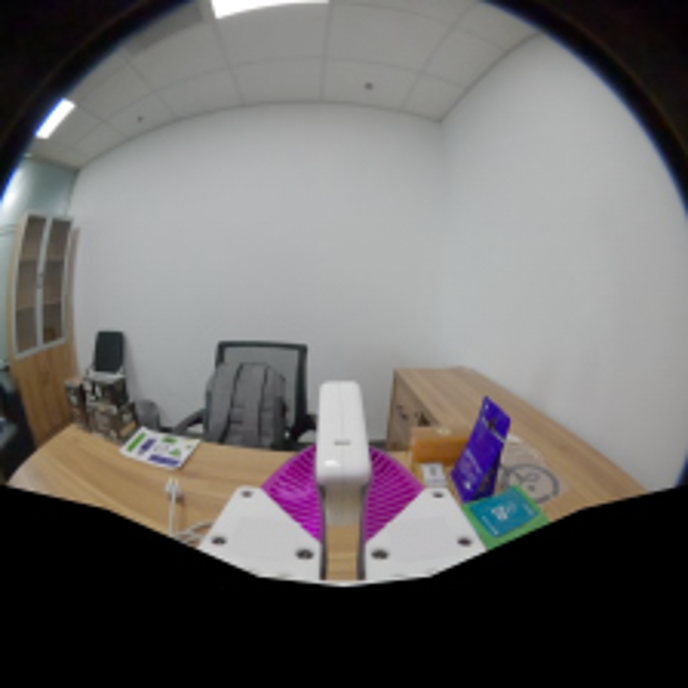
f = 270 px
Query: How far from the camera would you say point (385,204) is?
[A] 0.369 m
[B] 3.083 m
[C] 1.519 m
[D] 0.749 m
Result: C
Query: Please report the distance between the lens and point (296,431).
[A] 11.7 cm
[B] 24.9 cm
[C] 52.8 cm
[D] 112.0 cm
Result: D
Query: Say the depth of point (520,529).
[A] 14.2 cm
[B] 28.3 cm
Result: B
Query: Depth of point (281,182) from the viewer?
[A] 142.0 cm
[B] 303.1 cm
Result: A
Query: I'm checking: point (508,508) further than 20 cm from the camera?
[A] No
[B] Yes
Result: B
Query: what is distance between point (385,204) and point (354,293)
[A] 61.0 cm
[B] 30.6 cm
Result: A
